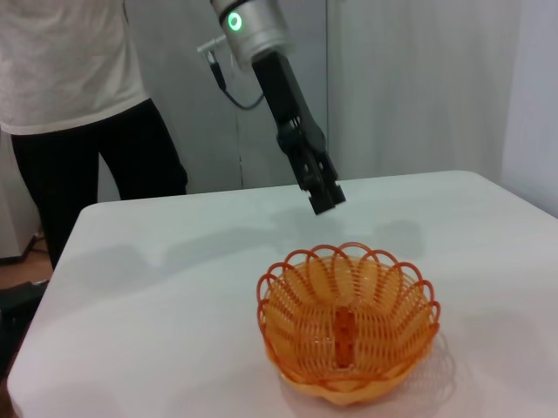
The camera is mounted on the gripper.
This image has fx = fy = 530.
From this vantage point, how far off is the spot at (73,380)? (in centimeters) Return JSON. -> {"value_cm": 40.6}
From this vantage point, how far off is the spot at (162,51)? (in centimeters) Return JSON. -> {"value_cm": 178.5}
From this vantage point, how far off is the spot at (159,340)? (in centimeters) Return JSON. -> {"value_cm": 45.2}
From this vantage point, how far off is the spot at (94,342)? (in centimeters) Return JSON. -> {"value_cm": 45.0}
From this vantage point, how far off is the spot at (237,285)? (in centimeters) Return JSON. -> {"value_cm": 53.3}
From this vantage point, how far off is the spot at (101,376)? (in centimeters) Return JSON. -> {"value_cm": 41.1}
